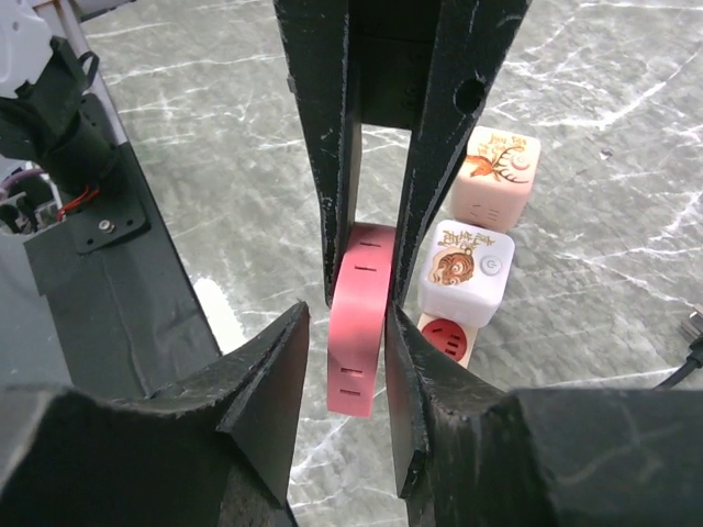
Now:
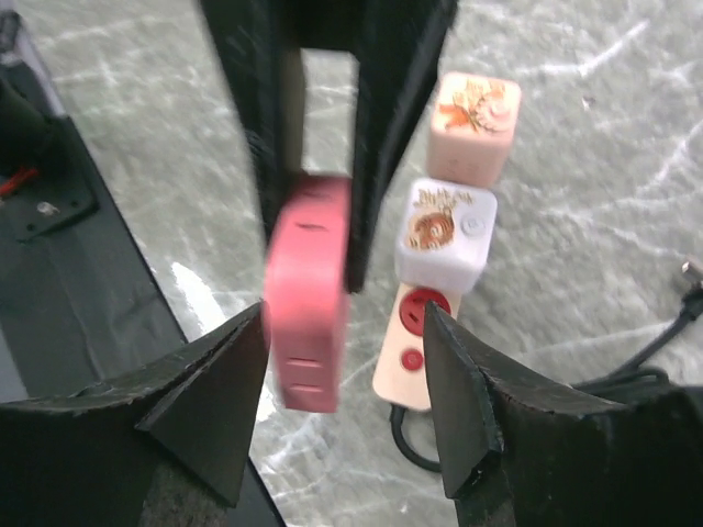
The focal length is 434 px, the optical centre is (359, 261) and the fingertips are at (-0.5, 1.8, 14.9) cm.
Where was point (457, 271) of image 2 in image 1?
[475, 306]
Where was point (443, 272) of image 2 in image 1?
[461, 306]
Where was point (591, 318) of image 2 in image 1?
[601, 359]
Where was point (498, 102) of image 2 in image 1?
[519, 155]
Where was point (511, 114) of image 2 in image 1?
[531, 167]
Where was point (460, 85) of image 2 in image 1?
[485, 138]
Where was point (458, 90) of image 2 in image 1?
[483, 142]
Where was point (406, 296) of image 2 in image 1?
[427, 326]
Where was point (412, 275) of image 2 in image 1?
[433, 306]
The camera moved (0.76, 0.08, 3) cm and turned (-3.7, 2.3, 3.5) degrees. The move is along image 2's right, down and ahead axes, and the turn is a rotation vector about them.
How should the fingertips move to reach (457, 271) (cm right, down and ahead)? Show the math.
In image 1: (475, 306)
Lens distortion: small
With the camera's turn undone = (475, 306) rotated by (3.7, -2.3, -3.5) degrees = (458, 271)
Shift in x = 458 - 457 = 1 px, too small to triangulate
Depth by eye: about 26.7 cm
Right of the camera = (x - centre x) * depth / focal length = (457 - 359) * 26.7 / 434 = 6.0 cm
Down from the camera = (y - centre y) * depth / focal length = (271 - 261) * 26.7 / 434 = 0.6 cm
From the fingertips = (right, down, depth) - fingertips = (6.0, 0.6, 26.7) - (-0.5, 1.8, 14.9) = (6.5, -1.2, 11.8) cm
Is that point where the fingertips would close? no
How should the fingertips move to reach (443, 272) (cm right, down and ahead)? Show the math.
In image 1: (461, 306)
Lens distortion: small
With the camera's turn undone = (461, 306) rotated by (3.7, -2.3, -3.5) degrees = (444, 272)
Shift in x = 444 - 443 = 1 px, too small to triangulate
Depth by eye: about 27.3 cm
Right of the camera = (x - centre x) * depth / focal length = (443 - 359) * 27.3 / 434 = 5.3 cm
Down from the camera = (y - centre y) * depth / focal length = (272 - 261) * 27.3 / 434 = 0.7 cm
From the fingertips = (right, down, depth) - fingertips = (5.3, 0.7, 27.3) - (-0.5, 1.8, 14.9) = (5.8, -1.1, 12.4) cm
Is that point where the fingertips would close? no
